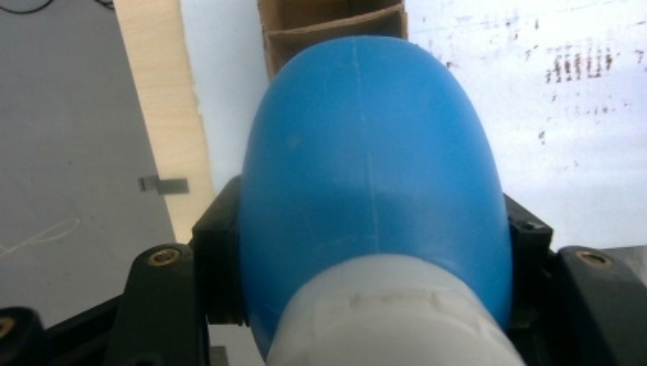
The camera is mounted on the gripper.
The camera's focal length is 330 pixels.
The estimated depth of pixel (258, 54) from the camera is 39.6 centimetres.
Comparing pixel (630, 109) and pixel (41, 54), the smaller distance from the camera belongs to pixel (630, 109).
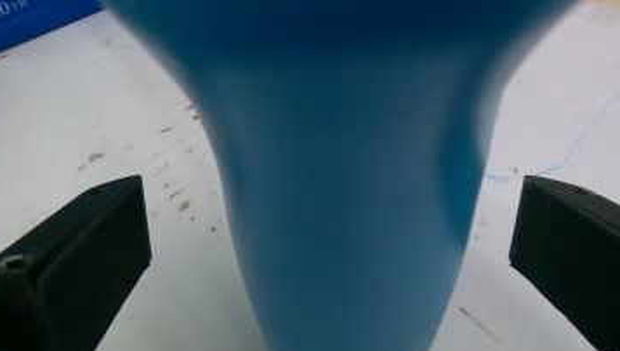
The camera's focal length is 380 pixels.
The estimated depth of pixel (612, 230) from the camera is 7.1 centimetres.
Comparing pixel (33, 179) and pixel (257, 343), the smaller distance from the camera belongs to pixel (257, 343).
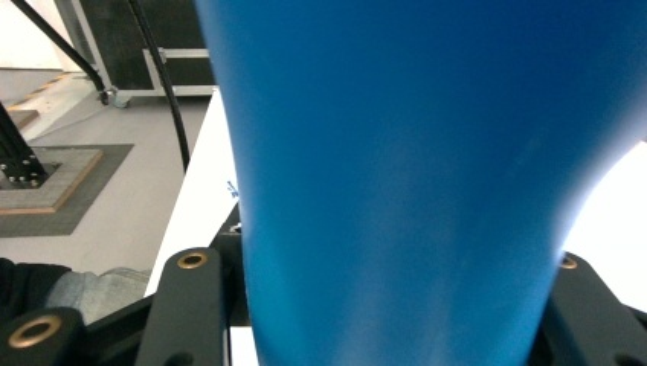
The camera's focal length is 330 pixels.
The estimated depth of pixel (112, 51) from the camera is 167.7 centimetres.
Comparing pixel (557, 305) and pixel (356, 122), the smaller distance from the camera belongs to pixel (356, 122).
